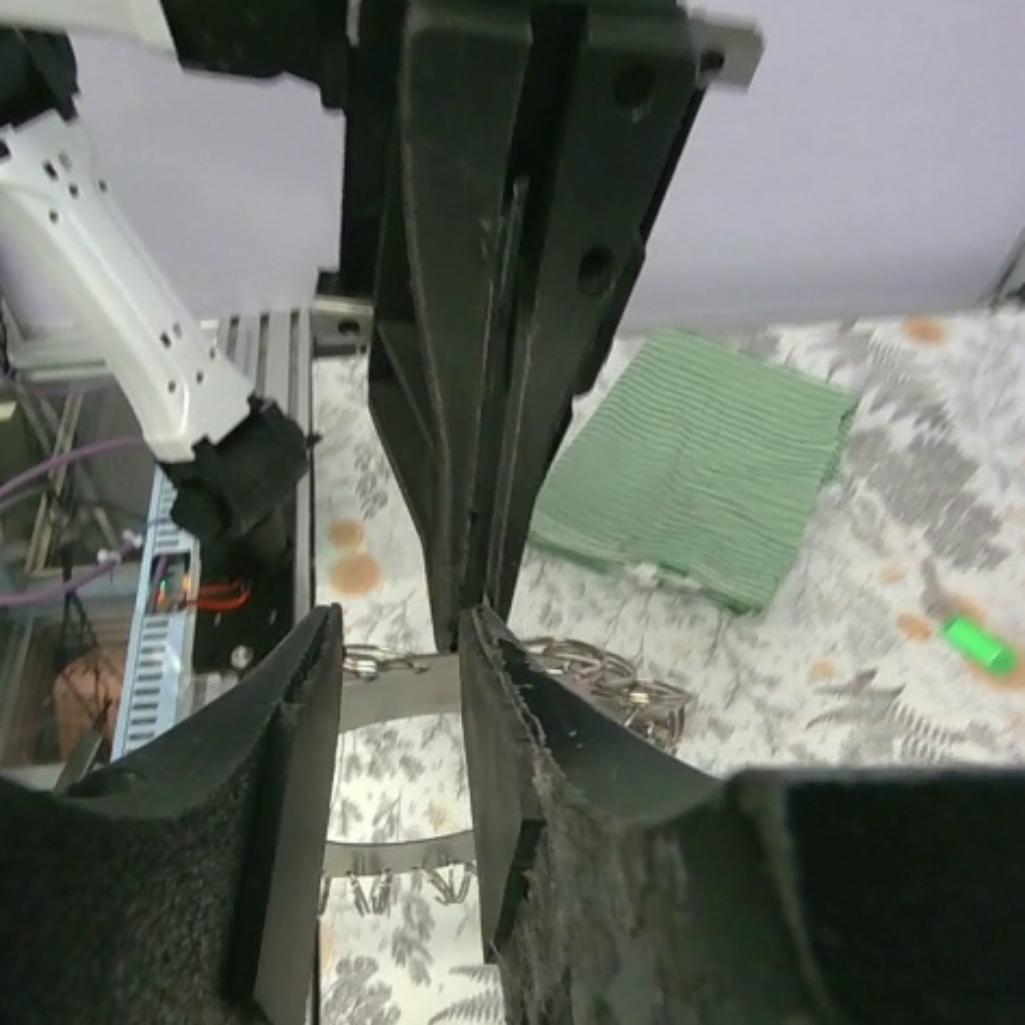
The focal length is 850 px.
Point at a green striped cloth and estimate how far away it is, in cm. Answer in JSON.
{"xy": [694, 473], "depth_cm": 67.5}
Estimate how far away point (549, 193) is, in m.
0.156
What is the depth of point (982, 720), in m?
0.546
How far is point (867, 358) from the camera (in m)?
0.774
